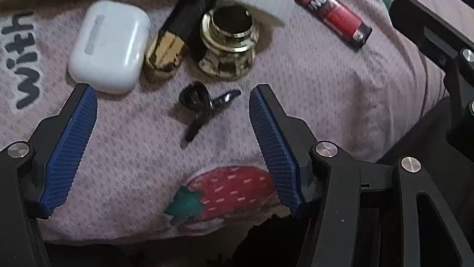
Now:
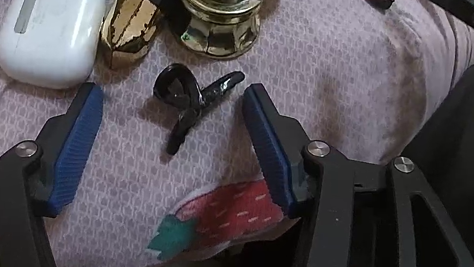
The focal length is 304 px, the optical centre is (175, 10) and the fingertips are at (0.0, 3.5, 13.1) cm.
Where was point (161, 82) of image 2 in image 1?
[185, 93]
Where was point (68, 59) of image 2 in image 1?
[122, 74]
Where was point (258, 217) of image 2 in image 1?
[245, 197]
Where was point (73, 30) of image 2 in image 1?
[126, 54]
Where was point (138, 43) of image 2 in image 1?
[171, 66]
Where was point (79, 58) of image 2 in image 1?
[130, 74]
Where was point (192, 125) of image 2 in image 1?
[203, 123]
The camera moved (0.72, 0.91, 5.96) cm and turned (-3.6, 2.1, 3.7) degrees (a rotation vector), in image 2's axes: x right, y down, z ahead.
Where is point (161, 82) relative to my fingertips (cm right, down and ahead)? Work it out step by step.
Same point in image 1: (185, 93)
Lens distortion: too large to triangulate
Estimated depth ≈ 11.8 cm
Right of the camera = (x - centre x) * depth / focal length = (161 - 175) * 11.8 / 304 = -0.5 cm
Down from the camera = (y - centre y) * depth / focal length = (82 - 10) * 11.8 / 304 = 2.8 cm
Offset = (right, down, depth) - fingertips = (-0.5, 2.8, 11.8) - (0.0, 3.5, 13.1) = (-0.5, -0.7, -1.3) cm
If I closed now, would that point be between the fingertips? yes
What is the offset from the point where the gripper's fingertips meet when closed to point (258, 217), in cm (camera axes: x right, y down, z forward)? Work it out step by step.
Same point in image 1: (245, 197)
Lens distortion: large, but it has little effect on this depth
Corrected for the turn = (245, 197) rotated by (3.6, -2.1, -3.7) degrees = (242, 166)
Parallax in y = 166 - 217 = -51 px
Pixels from centre = 166 - 10 = 156 px
Depth = (focal length * move down - pixels from centre * move ahead) / parallax = (304 * 0.91 - 156 * 5.96) / (-51) = (276.64 - 929.76) / (-51) = -653.12 / (-51) = 12.8 cm
Right of the camera ≈ 4.3 cm
Down from the camera ≈ 10.8 cm
Offset = (right, down, depth) - fingertips = (4.3, 10.8, 12.8) - (0.0, 3.5, 13.1) = (4.3, 7.3, -0.3) cm
If I closed now, would that point be between the fingertips? no
